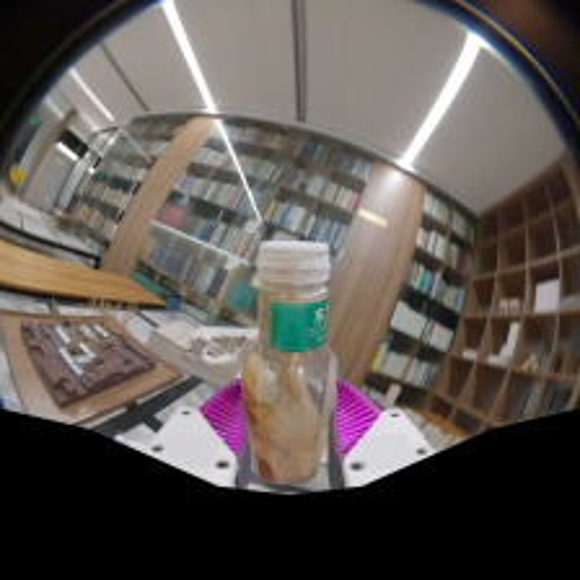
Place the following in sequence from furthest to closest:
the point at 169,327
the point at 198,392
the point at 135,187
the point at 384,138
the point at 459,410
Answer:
the point at 135,187 → the point at 384,138 → the point at 459,410 → the point at 169,327 → the point at 198,392

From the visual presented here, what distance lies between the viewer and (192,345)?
2.434 ft

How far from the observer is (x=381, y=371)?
7.062 ft

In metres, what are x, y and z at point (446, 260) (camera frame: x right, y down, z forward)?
(1.871, -0.349, 2.222)

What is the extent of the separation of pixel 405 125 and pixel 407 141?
0.817 ft

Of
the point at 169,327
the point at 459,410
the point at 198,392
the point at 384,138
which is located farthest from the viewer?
the point at 384,138

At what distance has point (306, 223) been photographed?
2.337 metres

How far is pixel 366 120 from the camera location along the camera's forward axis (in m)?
2.009

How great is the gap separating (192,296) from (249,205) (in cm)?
118.3

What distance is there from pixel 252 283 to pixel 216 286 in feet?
1.298

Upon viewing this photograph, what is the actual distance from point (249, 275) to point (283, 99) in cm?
232.8

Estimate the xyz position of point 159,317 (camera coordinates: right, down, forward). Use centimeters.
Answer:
(-74.2, 15.7, 112.3)

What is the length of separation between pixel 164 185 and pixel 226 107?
5.092 ft

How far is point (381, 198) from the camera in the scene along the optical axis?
7.680ft

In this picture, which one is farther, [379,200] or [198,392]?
[379,200]

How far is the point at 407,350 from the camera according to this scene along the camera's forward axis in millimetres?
2347

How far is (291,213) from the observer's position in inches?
92.66

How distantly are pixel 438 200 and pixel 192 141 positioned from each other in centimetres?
357.1

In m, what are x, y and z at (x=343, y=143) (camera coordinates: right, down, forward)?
(0.687, -1.897, 2.449)

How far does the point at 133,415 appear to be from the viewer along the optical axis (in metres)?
0.340

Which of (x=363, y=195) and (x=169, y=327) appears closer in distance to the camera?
(x=169, y=327)

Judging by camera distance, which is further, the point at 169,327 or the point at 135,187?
the point at 135,187

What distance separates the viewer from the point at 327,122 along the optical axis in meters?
2.328
